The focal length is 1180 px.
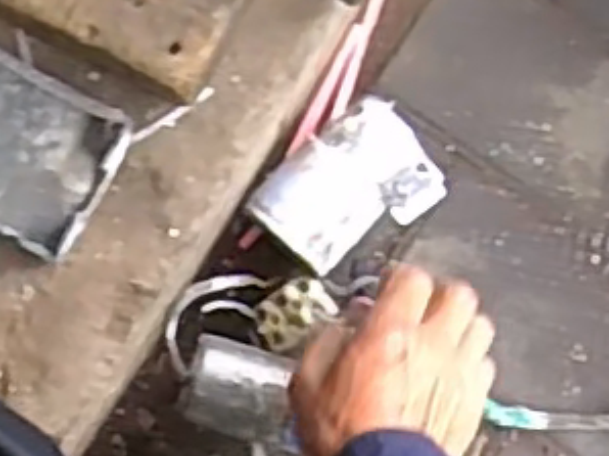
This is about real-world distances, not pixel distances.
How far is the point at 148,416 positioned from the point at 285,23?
0.29 m

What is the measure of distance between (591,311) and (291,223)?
0.731 ft

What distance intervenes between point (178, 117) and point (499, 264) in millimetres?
290

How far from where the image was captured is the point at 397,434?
556 millimetres

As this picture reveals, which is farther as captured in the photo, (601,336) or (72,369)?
(601,336)

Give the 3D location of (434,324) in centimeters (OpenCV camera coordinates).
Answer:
(6.8, 5.0, 62.1)

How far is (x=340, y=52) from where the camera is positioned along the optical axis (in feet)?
2.58

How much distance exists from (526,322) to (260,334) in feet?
0.59

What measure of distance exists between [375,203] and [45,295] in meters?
0.23

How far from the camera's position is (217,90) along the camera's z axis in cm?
57.4

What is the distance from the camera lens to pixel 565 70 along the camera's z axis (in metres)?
0.79

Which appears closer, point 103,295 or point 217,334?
point 103,295

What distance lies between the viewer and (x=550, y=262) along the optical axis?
0.78 m

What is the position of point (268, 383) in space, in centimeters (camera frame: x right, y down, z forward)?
(-2.1, 9.1, 69.6)

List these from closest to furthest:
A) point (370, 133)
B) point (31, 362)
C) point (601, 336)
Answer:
point (31, 362) < point (370, 133) < point (601, 336)

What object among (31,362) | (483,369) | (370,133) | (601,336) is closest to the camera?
(31,362)

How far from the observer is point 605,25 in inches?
31.26

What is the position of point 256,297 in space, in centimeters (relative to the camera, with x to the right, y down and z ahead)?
(-3.0, 4.3, 74.4)

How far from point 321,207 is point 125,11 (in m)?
0.23

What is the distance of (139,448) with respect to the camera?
74.7 cm

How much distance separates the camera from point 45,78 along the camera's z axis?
0.55m

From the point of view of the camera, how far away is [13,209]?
22.15 inches

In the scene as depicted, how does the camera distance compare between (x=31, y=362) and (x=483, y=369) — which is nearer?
(x=31, y=362)
